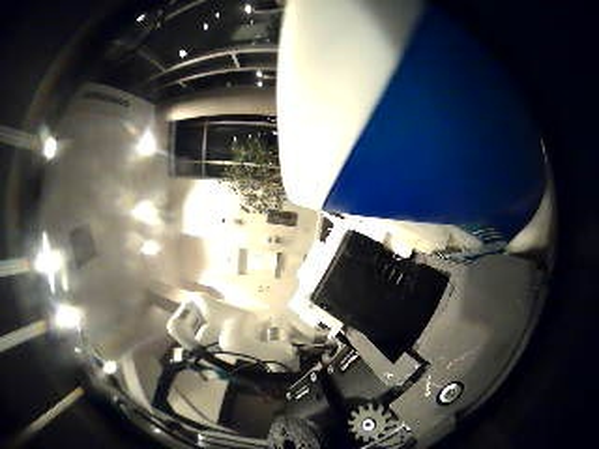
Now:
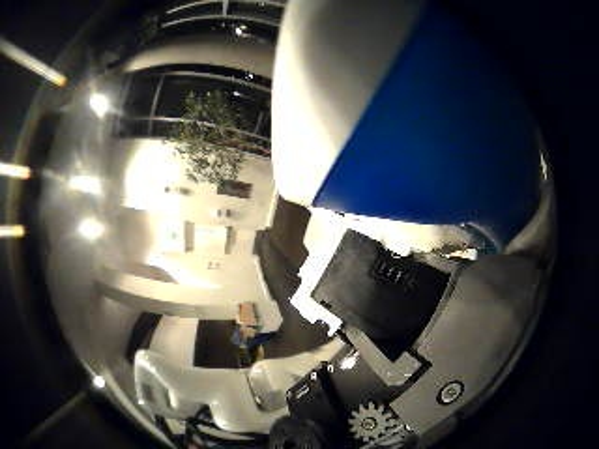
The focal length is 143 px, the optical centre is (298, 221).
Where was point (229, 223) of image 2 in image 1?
[278, 249]
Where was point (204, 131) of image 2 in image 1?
[251, 171]
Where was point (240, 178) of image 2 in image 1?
[285, 208]
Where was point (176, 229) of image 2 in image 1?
[231, 254]
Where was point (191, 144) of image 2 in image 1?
[242, 183]
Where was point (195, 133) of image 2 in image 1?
[244, 173]
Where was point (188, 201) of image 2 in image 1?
[241, 229]
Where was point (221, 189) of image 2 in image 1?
[270, 219]
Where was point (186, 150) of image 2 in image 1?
[238, 188]
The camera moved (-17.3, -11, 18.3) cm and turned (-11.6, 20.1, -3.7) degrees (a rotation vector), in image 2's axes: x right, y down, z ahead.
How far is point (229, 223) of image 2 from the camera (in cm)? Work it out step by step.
Match in image 1: (278, 249)
Lens distortion: small
With the camera's turn undone = (278, 249) rotated by (11.6, -20.1, 3.7) degrees = (222, 218)
Disparity in x = 222 − 229 = -7 px, too small to triangulate
Depth ≈ 297.1 cm
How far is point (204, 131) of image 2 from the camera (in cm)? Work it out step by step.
Match in image 1: (251, 171)
Lens distortion: too large to triangulate
Depth ≈ 143.7 cm
